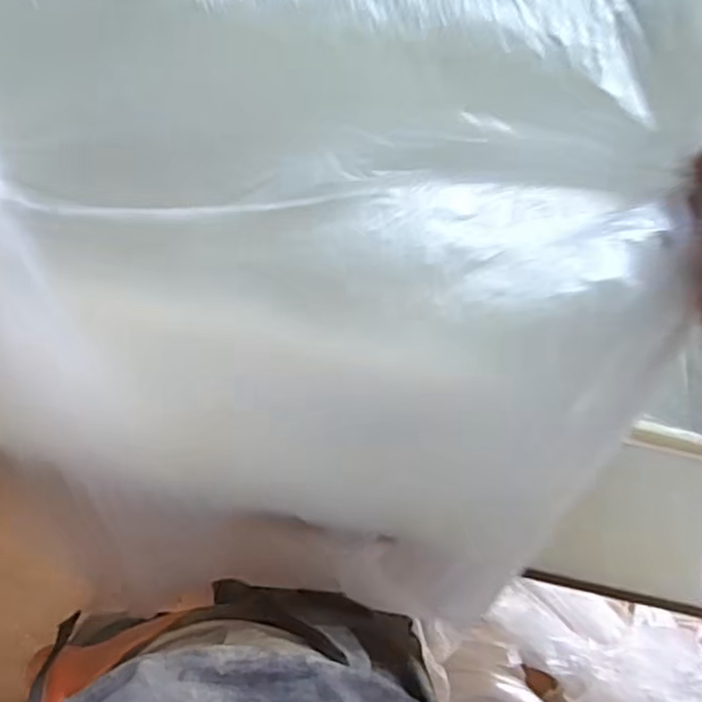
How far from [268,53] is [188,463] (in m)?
0.260

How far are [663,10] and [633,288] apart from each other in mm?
181

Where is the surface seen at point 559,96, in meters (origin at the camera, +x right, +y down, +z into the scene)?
(0.110, -0.144, 0.438)

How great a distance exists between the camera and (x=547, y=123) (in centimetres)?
44.3

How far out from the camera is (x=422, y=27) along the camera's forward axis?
15.41 inches

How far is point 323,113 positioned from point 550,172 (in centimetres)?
14.7

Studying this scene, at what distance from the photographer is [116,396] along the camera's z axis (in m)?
0.424

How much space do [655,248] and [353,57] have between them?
0.222 metres

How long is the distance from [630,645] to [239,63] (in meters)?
1.370

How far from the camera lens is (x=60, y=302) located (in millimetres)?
400

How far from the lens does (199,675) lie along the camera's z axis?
399mm

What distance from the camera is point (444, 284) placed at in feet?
1.334

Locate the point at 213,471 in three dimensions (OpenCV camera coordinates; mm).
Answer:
(-99, 84, 457)

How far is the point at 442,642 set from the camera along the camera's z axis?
1.308 meters

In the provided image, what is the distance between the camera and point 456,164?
42.9 cm

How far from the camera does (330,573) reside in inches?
20.80

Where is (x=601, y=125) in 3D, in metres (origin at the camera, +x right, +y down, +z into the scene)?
(0.141, -0.135, 0.467)

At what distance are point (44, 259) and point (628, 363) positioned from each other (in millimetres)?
368
